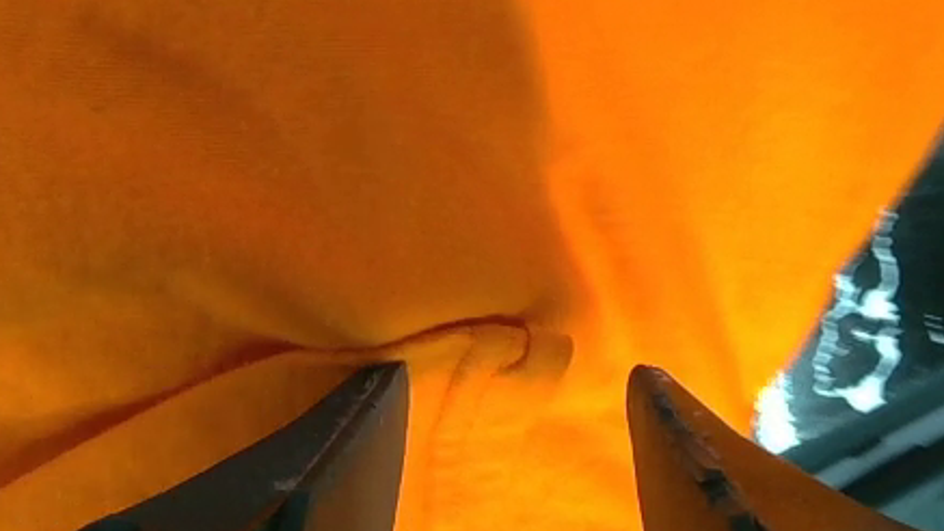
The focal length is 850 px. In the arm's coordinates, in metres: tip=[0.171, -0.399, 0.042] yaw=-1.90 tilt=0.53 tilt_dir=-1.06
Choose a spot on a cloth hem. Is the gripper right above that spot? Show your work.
Cloth hem: at (482, 342)
Spot straight below the gripper: (510, 372)
Offset right in the picture ≈ -0.005 m
Offset up in the picture ≈ 0.009 m
Picture right, in the arm's axes = (cos(yaw), sin(yaw)) = (cos(-1.90), sin(-1.90)) = (-0.323, -0.946)
Picture up, in the arm's axes = (-sin(yaw), cos(yaw)) = (0.946, -0.323)
Move = offset right × picture right + offset up × picture up = -0.005 × (-0.323, -0.946) + 0.009 × (0.946, -0.323) = (0.010, 0.002) m
Target = tip + move = (0.171, -0.399) + (0.010, 0.002) = (0.181, -0.397) m
Length of the move = √(0.010² + 0.002²) = 0.010 m
Lined up (within 0.02 m)? 0.010 < 0.02, so yes
